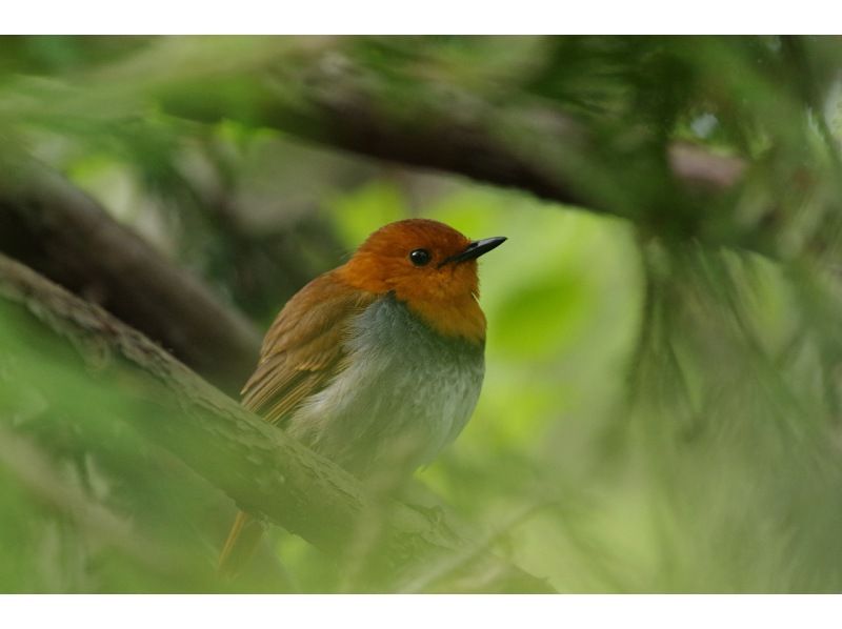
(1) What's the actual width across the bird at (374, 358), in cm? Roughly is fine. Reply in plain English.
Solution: The estimated width of the bird at (374, 358) is 7 cm.
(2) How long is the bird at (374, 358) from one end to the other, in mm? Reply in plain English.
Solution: The estimate for the length of the bird at (374, 358) is 130 mm.
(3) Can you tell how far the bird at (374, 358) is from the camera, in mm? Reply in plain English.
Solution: From the lens, the bird at (374, 358) is about 498 mm away.
